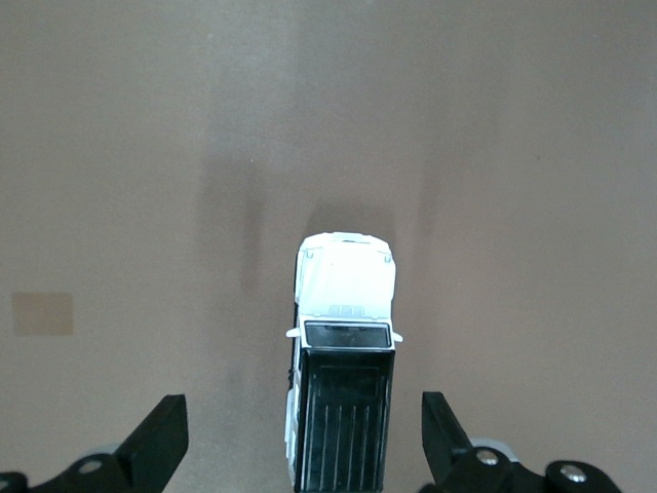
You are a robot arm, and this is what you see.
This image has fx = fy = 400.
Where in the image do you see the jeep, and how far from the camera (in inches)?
(341, 359), 6.9 inches
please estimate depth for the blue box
Not in the image
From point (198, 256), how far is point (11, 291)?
3.8 inches
